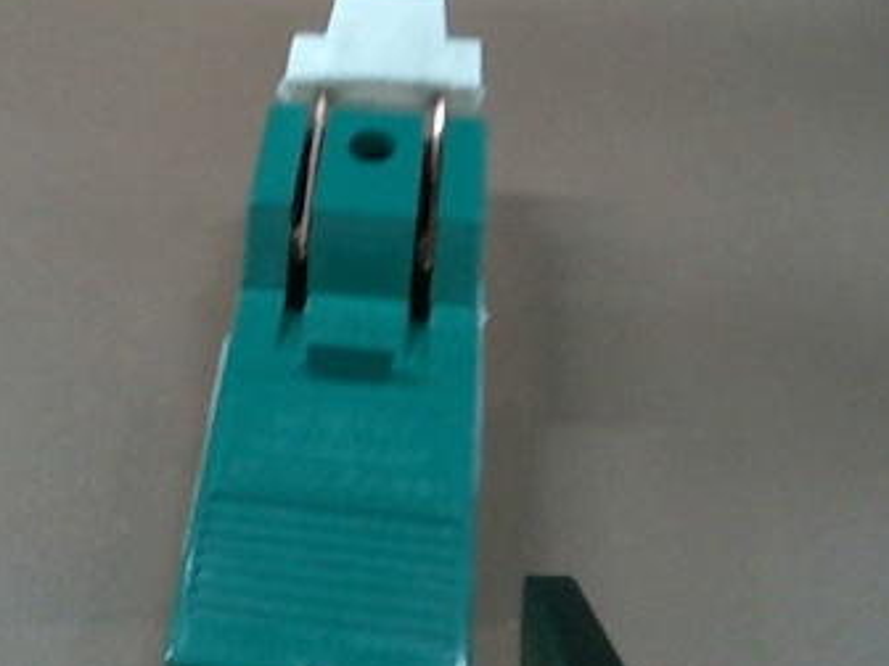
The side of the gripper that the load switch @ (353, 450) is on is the right.
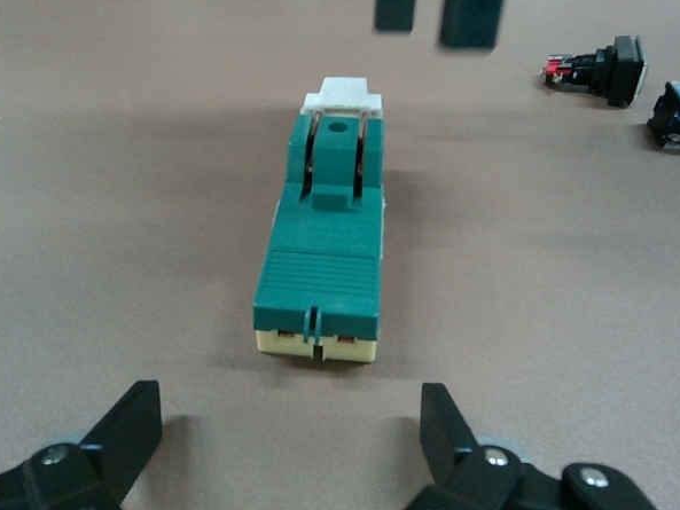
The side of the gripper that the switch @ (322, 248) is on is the right.
